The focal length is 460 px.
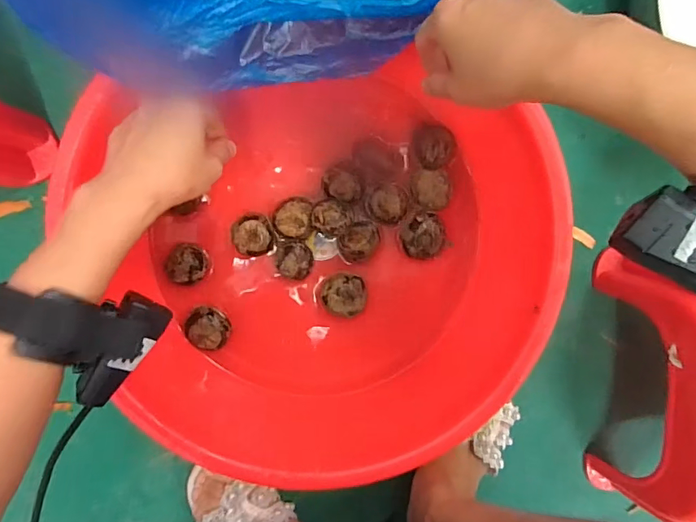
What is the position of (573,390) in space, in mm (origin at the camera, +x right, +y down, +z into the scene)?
(254, 146, 516)

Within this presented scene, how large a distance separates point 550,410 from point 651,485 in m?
0.112

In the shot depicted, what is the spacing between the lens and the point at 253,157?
0.464 meters

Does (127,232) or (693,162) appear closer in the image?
(693,162)

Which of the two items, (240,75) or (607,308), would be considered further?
(607,308)

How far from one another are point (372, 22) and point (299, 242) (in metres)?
0.204

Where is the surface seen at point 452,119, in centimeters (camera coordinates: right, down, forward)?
(10.1, -13.7, 44.5)

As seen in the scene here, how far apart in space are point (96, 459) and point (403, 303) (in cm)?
37.5

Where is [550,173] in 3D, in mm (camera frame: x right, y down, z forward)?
(154, -67, 350)

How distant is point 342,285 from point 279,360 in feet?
0.371

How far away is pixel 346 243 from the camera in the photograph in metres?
0.450

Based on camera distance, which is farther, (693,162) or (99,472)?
(99,472)

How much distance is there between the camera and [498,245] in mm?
412

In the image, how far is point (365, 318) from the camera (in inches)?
19.75

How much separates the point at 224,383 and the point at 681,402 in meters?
0.419

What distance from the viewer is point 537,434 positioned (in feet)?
1.732

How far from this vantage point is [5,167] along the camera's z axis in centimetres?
40.6

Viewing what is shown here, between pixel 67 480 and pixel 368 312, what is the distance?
0.379 meters

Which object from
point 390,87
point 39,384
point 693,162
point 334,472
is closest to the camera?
point 693,162

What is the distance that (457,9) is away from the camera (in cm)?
25.1

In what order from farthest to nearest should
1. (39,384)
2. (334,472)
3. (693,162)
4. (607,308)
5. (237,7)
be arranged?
(607,308)
(334,472)
(237,7)
(39,384)
(693,162)

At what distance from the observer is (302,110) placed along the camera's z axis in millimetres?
462

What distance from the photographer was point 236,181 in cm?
46.4
